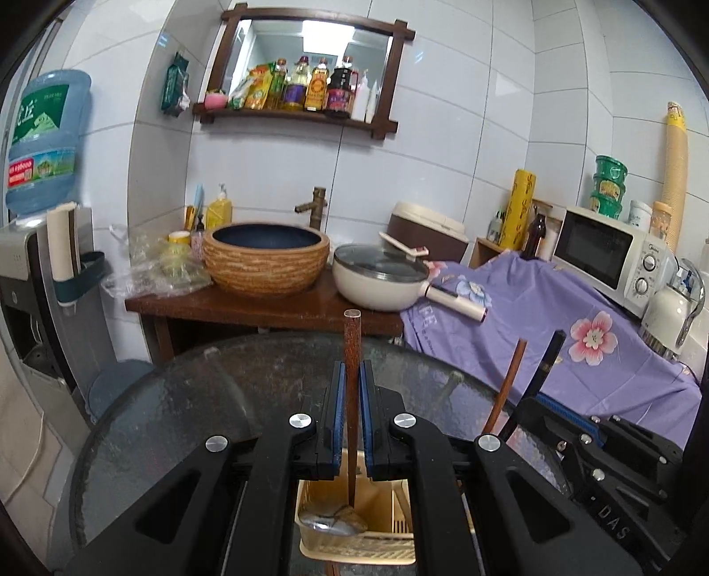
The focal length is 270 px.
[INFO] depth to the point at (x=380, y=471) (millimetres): 66
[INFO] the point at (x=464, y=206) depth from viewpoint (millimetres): 1089
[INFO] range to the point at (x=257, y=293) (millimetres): 681
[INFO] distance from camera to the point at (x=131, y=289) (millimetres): 566
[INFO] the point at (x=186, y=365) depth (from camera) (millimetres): 429
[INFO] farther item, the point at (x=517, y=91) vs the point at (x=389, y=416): point at (x=517, y=91)
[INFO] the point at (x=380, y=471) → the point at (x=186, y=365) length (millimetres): 490
